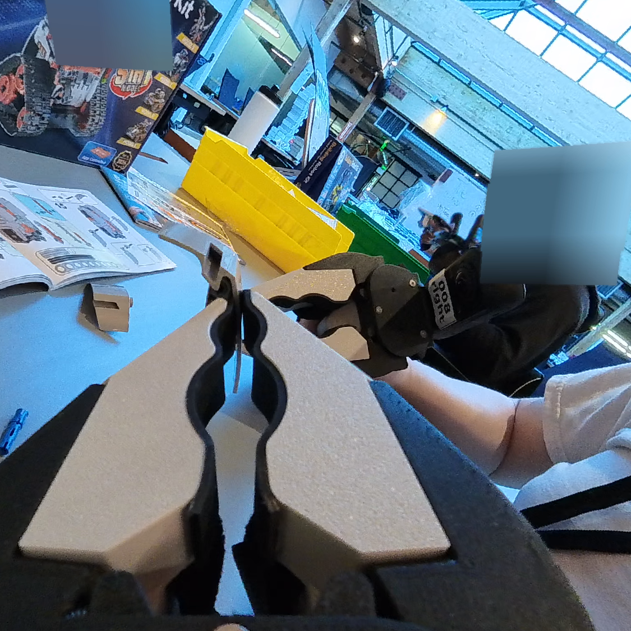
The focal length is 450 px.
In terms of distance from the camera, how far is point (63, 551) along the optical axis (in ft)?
0.189

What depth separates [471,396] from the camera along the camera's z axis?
49.9 cm

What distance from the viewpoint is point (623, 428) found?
0.407m

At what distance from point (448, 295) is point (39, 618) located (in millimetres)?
321

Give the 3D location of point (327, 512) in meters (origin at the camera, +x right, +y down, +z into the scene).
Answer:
(0.001, 0.030, 0.069)

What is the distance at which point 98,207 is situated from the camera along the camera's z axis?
42.7 cm

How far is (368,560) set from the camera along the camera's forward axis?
0.208 ft

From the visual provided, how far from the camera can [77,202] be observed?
0.405m

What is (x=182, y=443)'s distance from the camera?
0.077m

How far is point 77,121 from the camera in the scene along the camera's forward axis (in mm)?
453

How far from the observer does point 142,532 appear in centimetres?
6.2

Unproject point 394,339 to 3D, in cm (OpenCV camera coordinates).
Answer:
(5.3, 1.8, 34.6)

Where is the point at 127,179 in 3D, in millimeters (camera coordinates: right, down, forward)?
(-246, -174, 555)
